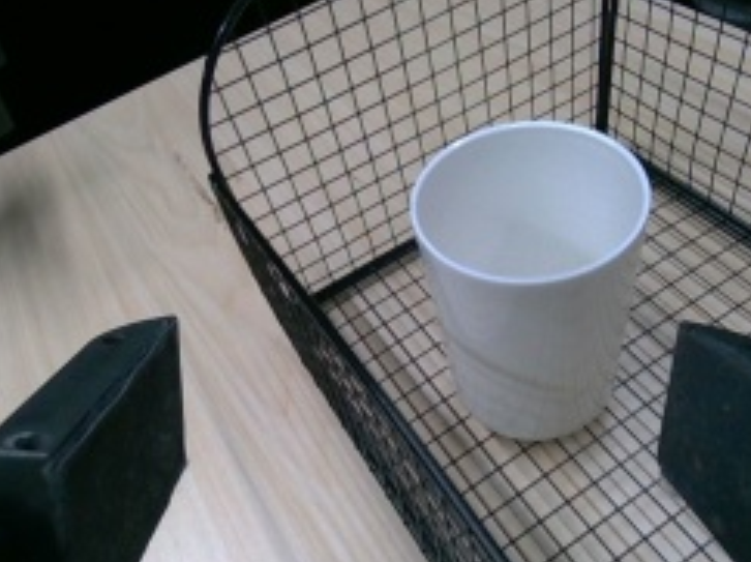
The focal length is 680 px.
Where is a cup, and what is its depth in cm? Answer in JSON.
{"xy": [532, 200], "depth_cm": 25.3}
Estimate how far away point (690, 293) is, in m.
0.305
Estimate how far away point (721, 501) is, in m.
0.082
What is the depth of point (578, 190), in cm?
24.1
